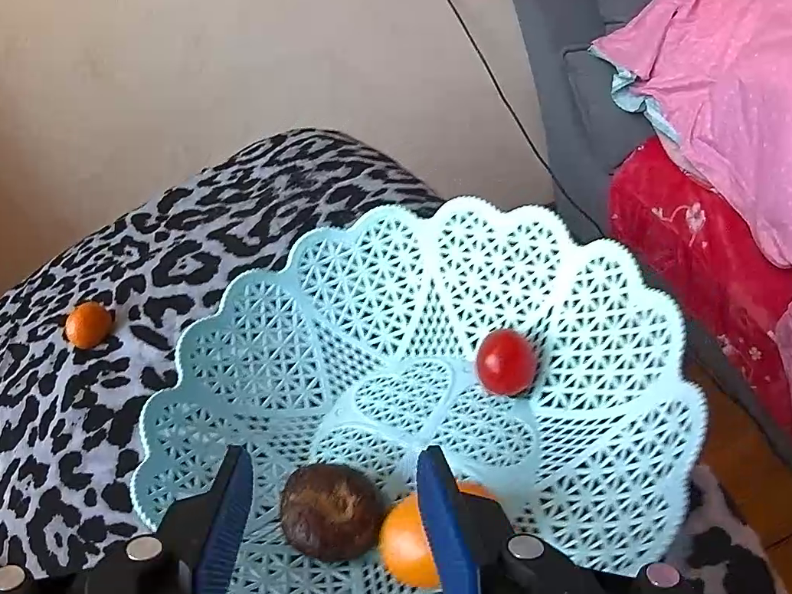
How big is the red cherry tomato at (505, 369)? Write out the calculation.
Real size ≈ 2.8 cm
Endpoints: (500, 395), (513, 330)
Size in pixels = √((513 − 500)² + (395 − 330)²) = 66 px
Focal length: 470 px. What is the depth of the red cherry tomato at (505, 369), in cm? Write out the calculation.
Distance from the camera = focal length × real size / size in pixels = 470 × 2.8 / 66 = 19.9 cm
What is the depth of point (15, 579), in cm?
6.1
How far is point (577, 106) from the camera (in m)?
0.966
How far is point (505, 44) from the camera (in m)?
1.014
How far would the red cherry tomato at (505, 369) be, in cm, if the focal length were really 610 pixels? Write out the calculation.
Distance from the camera = focal length × real size / size in pixels = 610 × 2.8 / 66 = 25.9 cm
